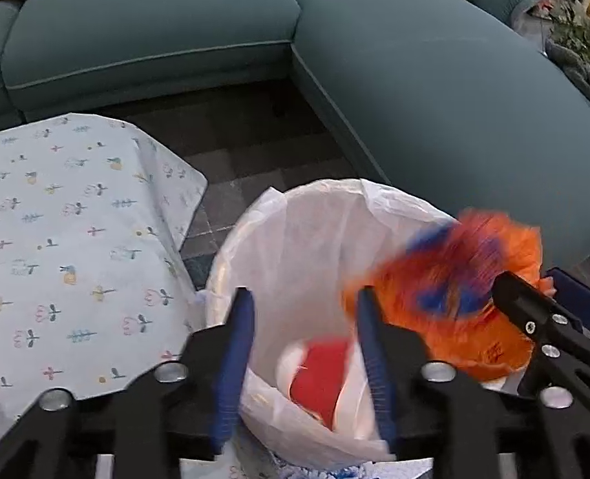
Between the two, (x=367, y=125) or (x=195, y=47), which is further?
(x=195, y=47)

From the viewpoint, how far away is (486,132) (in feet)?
1.911

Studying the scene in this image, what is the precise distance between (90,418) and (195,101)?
1182 millimetres

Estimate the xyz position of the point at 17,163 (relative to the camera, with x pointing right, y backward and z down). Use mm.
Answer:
(-308, -357, -75)

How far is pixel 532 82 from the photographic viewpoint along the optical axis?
0.705 metres

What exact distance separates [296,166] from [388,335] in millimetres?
975

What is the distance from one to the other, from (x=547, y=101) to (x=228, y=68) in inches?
28.62

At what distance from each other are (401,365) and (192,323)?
251 mm

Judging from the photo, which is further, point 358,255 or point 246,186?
point 246,186

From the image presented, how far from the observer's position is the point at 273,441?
0.949ft

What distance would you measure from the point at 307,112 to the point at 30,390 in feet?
3.631

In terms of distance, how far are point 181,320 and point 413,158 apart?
1.428 feet

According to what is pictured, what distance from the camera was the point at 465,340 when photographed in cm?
18.2

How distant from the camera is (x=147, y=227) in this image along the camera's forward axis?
1.123ft

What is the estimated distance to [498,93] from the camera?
651mm

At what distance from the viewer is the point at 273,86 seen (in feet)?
4.009

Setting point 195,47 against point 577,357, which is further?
point 195,47

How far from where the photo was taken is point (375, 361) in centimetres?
9.5

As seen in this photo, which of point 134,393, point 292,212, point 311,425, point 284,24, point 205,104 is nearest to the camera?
point 134,393

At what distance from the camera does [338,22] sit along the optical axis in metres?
0.763

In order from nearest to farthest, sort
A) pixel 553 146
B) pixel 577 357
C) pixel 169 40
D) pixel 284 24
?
pixel 577 357 → pixel 553 146 → pixel 169 40 → pixel 284 24

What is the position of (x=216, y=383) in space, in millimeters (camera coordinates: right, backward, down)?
(-18, -85, 33)

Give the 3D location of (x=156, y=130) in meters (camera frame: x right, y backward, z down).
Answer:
(-0.391, -1.037, -0.297)
